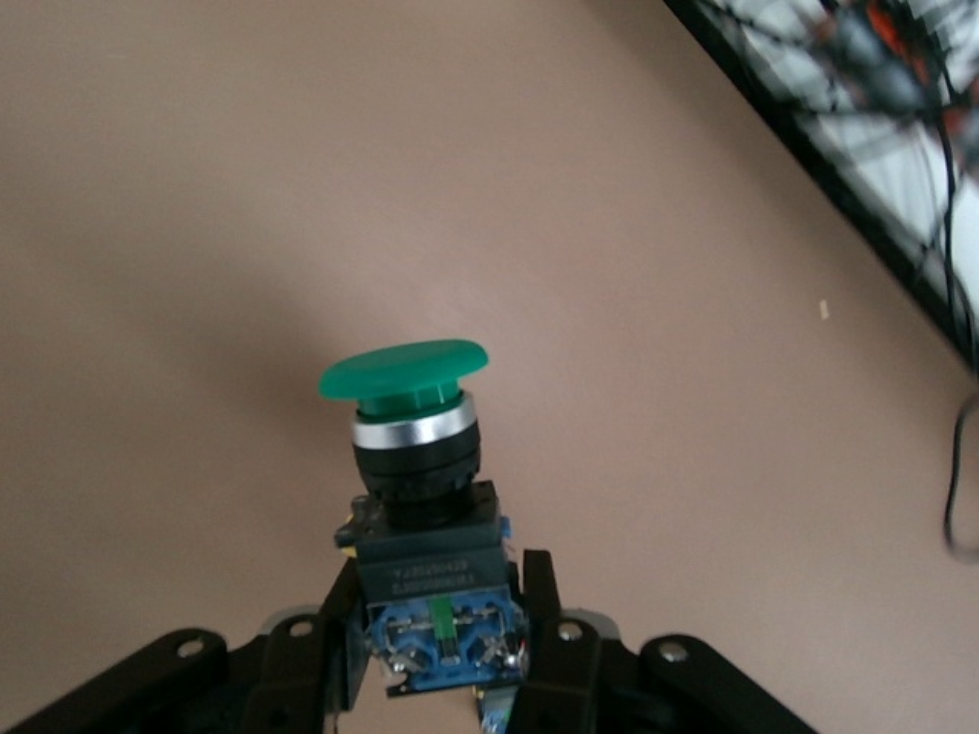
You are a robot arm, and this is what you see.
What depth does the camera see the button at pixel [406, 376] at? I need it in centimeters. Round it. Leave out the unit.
13
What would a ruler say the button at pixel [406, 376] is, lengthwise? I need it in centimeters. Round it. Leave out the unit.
4
